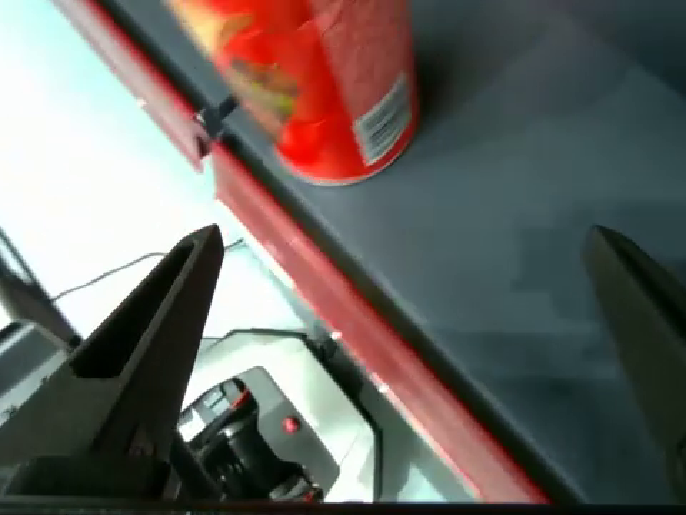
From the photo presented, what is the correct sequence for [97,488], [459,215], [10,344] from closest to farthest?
1. [97,488]
2. [459,215]
3. [10,344]

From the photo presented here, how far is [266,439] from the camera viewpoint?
0.918m

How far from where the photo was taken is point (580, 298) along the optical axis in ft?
0.549

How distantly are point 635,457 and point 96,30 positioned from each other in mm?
315

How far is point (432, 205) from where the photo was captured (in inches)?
7.31

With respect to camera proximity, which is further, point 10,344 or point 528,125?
point 10,344

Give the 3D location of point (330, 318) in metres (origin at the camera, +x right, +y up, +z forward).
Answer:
(-0.005, -0.027, 0.208)

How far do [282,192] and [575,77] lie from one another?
0.423 ft

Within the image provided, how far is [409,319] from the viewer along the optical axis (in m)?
0.179

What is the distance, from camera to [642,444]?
0.505ft

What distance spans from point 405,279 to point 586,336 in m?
0.068

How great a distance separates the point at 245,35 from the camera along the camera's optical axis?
0.106 meters

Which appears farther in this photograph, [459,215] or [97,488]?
[459,215]

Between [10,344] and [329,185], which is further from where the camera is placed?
[10,344]

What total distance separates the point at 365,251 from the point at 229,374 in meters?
0.834

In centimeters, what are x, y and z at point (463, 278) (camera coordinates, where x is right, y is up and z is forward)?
(4.6, -0.8, 17.7)

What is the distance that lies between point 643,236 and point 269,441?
0.869 metres

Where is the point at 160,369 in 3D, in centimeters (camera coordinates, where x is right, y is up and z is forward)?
(-3.4, -2.1, 9.0)

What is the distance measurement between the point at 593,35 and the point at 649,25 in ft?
0.071

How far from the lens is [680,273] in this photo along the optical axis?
0.534 ft

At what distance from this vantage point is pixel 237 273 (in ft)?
4.017

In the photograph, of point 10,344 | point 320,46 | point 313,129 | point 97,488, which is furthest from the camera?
point 10,344

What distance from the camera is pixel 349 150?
0.167 meters
